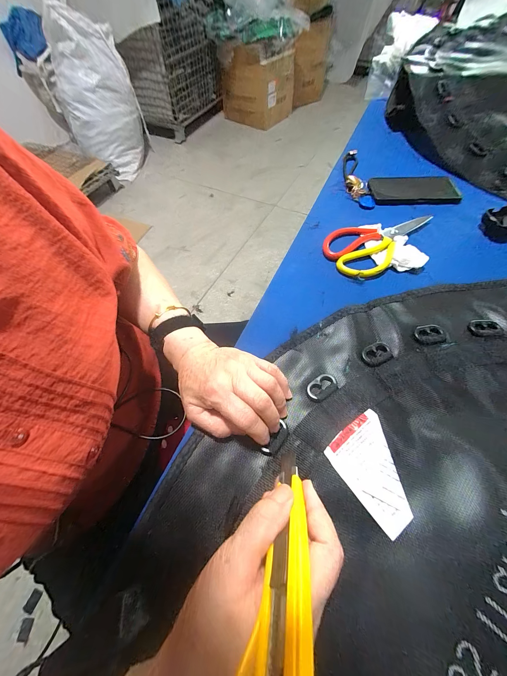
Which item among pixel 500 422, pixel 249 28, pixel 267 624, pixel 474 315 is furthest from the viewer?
pixel 249 28

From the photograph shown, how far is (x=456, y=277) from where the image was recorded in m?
0.377

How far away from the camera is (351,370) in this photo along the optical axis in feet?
0.973

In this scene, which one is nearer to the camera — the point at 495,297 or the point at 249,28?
the point at 495,297

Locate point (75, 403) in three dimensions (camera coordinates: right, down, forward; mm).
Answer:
(-149, 54, 197)

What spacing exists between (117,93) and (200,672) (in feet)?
8.550

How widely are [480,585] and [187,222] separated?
195.9 centimetres

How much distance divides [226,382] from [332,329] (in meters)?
0.170

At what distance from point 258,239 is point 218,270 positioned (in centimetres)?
34.9

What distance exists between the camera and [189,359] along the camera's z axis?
0.289m

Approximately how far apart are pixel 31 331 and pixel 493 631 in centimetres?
41.9

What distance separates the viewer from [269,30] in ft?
5.788

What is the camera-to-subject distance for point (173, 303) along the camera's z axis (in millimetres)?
334

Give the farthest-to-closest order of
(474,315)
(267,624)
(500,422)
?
(474,315) > (500,422) > (267,624)

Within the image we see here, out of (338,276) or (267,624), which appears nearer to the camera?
(267,624)

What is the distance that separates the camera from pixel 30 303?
0.564ft

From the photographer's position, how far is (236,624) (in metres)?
0.141

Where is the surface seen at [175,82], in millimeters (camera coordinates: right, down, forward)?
(-625, -2057, 1906)

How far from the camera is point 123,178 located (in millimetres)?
1825

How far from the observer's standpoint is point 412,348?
1.014 ft

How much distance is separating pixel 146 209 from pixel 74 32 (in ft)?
3.233

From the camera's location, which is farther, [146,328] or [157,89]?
[157,89]

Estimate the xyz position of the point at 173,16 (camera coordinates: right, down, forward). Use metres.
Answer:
(-0.566, -2.260, 1.665)
